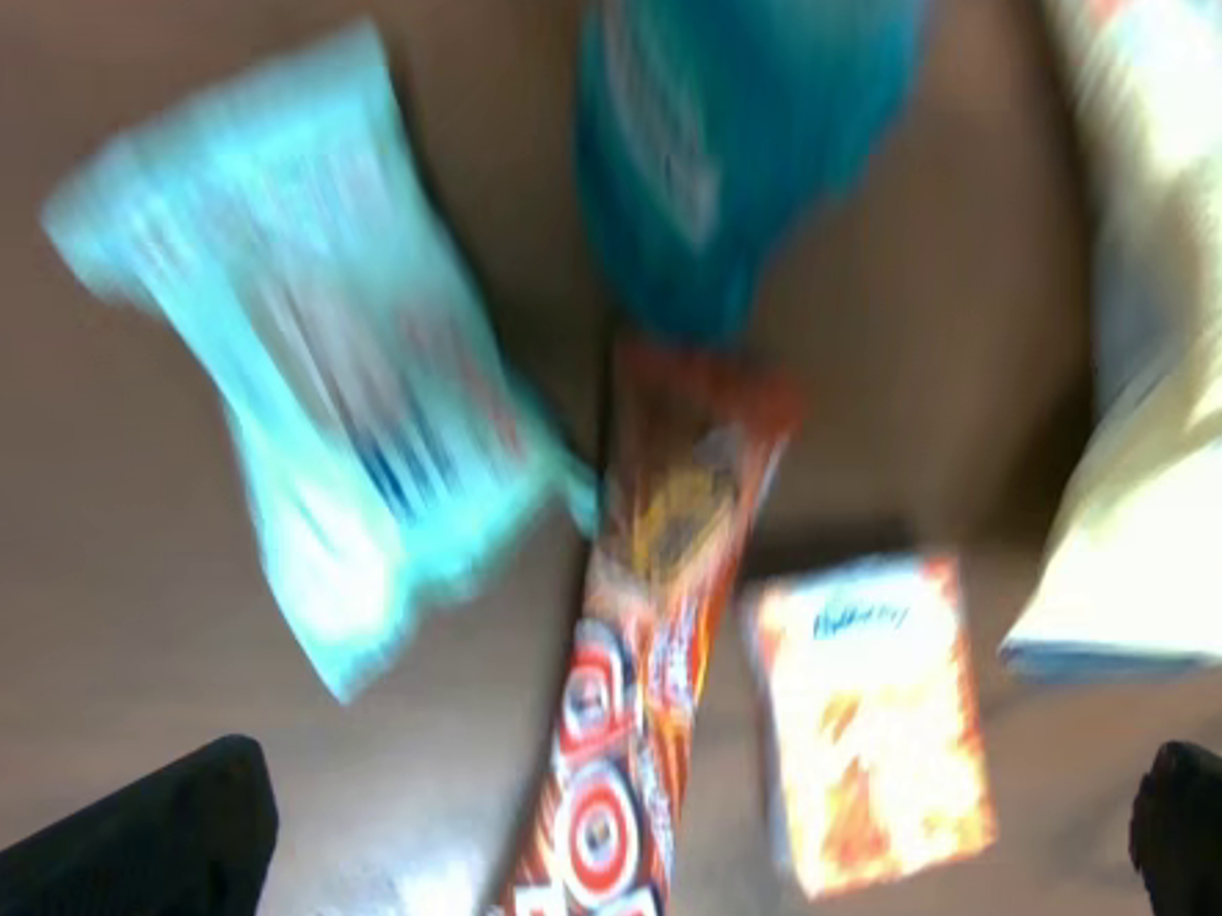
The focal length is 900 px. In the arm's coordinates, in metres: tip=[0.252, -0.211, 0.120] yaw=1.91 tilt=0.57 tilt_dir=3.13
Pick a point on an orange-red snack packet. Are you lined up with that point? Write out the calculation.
Orange-red snack packet: at (853, 627)
Going straight down, the gripper lands at: (589, 659)
Offset right in the picture ~ 0.064 m
Offset up in the picture ~ 0.006 m
Picture right, in the arm's axes = (cos(yaw), sin(yaw)) = (cos(1.91), sin(1.91)) = (-0.333, 0.943)
Picture up, in the arm's axes = (-sin(yaw), cos(yaw)) = (-0.943, -0.333)
Move = offset right * picture right + offset up * picture up = 0.064 * (-0.333, 0.943) + 0.006 * (-0.943, -0.333) = (-0.027, 0.058) m
Goal = tip + move = (0.252, -0.211) + (-0.027, 0.058) = (0.225, -0.153) m
Length of the move = sqrt((-0.027)**2 + 0.058**2) = 0.064 m
Lined up (within 0.02 m)? 0.064 >= 0.02, so no
